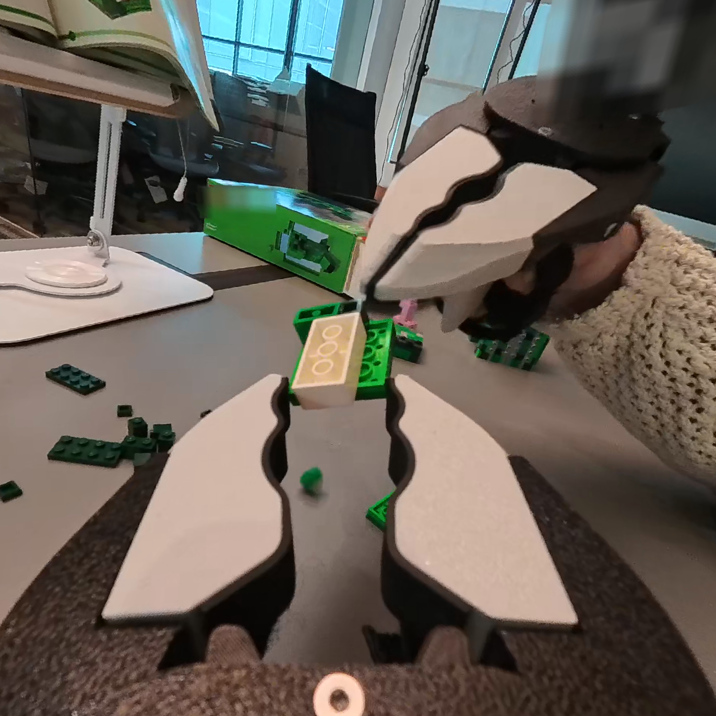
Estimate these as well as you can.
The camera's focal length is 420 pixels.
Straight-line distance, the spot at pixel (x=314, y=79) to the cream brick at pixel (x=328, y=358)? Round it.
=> Around 154 cm, point to point.
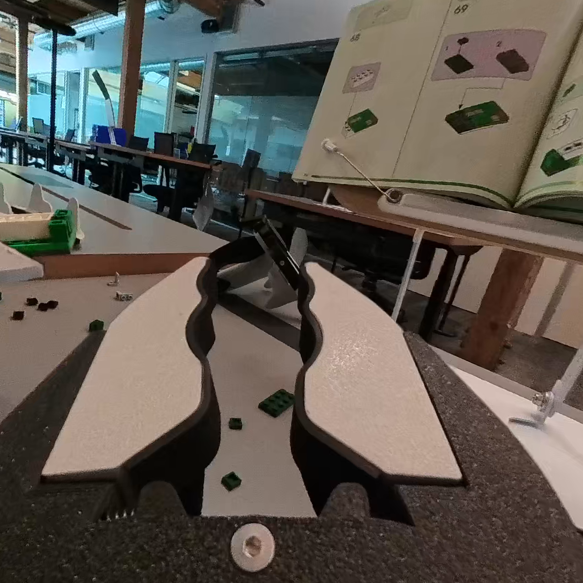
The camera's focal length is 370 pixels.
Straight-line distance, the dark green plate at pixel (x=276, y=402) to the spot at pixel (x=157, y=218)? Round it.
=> Around 66 cm, point to point.
